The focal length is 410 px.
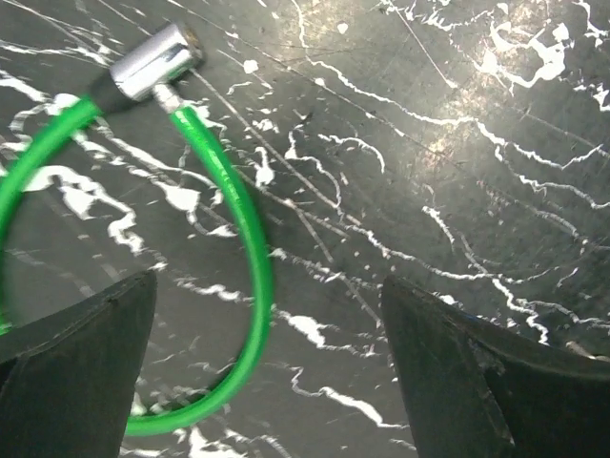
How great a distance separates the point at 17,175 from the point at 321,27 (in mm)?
168

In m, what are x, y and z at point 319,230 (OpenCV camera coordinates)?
(0.008, 0.001, 0.224)

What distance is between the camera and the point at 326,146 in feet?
0.69

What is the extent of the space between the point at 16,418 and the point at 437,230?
205 millimetres

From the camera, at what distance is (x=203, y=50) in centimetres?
19.0

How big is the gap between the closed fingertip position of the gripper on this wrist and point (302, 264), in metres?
0.08

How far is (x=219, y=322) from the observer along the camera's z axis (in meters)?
0.24

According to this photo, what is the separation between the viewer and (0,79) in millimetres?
188

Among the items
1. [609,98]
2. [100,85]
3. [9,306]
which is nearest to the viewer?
[100,85]

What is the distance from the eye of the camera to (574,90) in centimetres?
20.7

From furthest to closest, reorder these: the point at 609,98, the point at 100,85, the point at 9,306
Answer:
1. the point at 9,306
2. the point at 609,98
3. the point at 100,85

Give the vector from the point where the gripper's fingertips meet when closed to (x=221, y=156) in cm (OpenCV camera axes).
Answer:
(-2.7, -5.5, 5.2)

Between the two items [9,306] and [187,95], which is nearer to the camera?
[187,95]

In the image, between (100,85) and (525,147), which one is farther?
(525,147)

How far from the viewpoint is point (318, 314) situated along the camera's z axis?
0.795 ft

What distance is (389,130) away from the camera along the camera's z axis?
208 mm

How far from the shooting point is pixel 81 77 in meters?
0.19

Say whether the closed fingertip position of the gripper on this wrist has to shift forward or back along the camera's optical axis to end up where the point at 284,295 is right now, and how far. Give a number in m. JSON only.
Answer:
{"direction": "forward", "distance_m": 0.088}

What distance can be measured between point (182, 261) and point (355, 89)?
128 mm

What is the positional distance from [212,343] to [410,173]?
150mm

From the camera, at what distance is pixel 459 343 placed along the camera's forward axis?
0.09m

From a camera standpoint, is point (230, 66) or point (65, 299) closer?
point (230, 66)

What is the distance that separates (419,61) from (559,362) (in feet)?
0.52

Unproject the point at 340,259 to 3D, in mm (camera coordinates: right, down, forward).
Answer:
(19, 17, 231)

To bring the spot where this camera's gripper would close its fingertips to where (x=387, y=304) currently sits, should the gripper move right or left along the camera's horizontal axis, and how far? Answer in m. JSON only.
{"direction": "right", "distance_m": 0.042}

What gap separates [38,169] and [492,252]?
248 mm

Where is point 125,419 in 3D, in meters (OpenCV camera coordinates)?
(-0.054, 0.058, 0.119)
